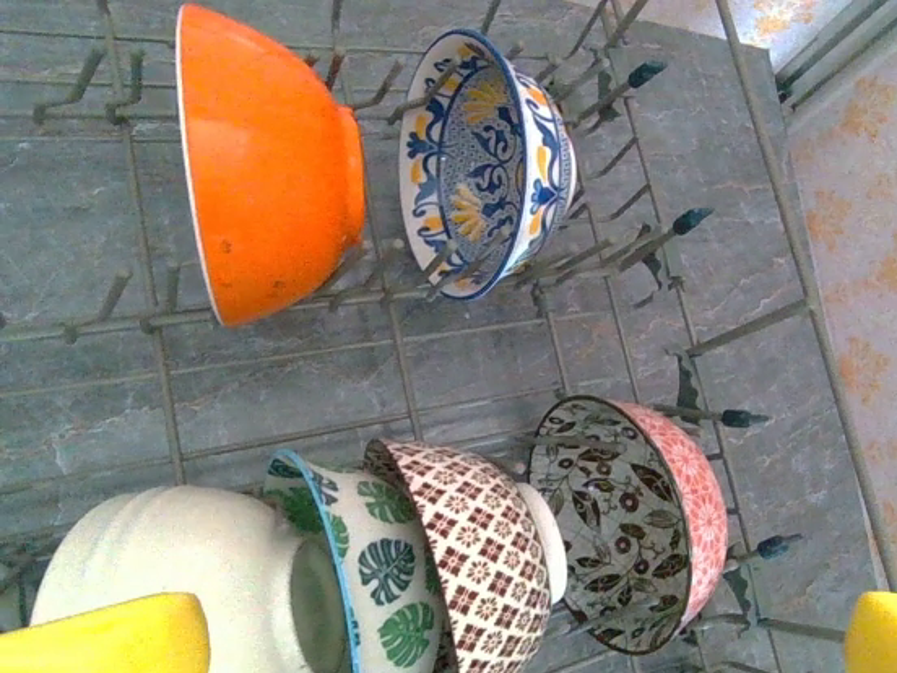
Operator: Side offset from my fingertips to the blue-patterned bowl seen at column 489, row 178 in millimetres? Tell me briefly.
Robot: Maybe 21 millimetres left.
Operator: Side offset from my fingertips to the dish rack seen at column 132, row 394 in millimetres? Tell me briefly.
Robot: Maybe 194 millimetres left.
Operator: Side offset from my fingertips to the orange bowl seen at column 272, row 150 in millimetres? Tell me briefly.
Robot: Maybe 86 millimetres left.
Operator: Along the approach vector, what's the offset from the TCP to the dish rack seen at column 132, row 394 in millimetres? Tell me briefly.
Robot: The dish rack seen at column 132, row 394 is 208 millimetres ahead.
Operator: How far must the jaws travel forward to reach the level of the blue-patterned bowl seen at column 489, row 178 in millimetres? Tell me briefly.
Robot: I'd say 295 millimetres.
